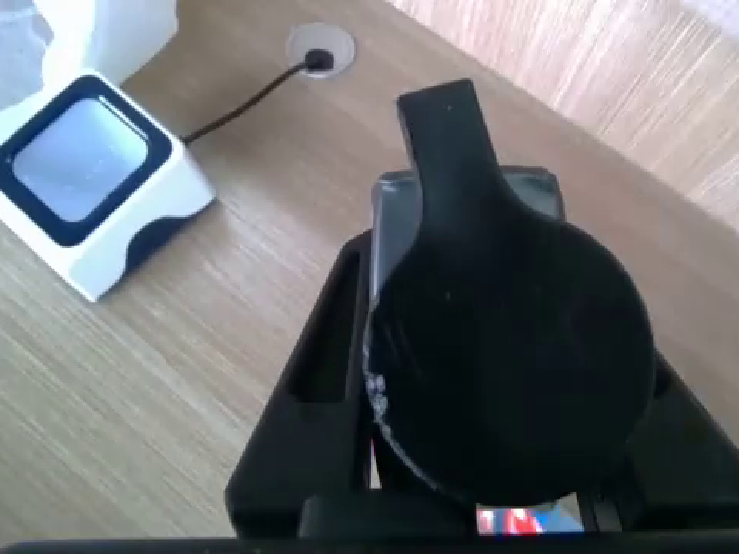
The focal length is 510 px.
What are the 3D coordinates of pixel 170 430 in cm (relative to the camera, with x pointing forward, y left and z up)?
(32.6, 12.4, -9.6)

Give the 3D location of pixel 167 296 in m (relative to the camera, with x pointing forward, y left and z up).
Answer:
(0.354, 0.136, -0.013)

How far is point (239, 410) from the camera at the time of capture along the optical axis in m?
0.330

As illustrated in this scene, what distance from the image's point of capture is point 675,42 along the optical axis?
0.960ft

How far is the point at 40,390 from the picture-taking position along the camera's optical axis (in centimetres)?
33.4

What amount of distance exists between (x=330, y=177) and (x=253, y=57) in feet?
0.422

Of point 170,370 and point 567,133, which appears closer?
point 170,370

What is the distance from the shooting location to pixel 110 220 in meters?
0.307

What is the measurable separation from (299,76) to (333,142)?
6.8 centimetres

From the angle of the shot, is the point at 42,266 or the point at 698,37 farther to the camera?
the point at 42,266

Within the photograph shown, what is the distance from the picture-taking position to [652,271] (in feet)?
1.180

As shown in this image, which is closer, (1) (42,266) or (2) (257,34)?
(1) (42,266)

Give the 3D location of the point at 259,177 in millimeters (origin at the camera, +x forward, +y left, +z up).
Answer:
(385, 81, 74)

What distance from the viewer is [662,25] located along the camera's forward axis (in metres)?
0.290

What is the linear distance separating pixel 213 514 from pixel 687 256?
0.376 meters

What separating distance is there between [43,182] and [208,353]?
142 mm

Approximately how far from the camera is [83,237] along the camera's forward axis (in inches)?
12.02

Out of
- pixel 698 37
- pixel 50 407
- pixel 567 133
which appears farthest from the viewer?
pixel 567 133

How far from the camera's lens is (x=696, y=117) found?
32.2cm

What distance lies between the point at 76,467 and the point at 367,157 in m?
0.282

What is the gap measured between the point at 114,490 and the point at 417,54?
1.271 ft

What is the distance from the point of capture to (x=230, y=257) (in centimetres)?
36.4

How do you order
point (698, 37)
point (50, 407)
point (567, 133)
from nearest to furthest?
point (698, 37) < point (50, 407) < point (567, 133)
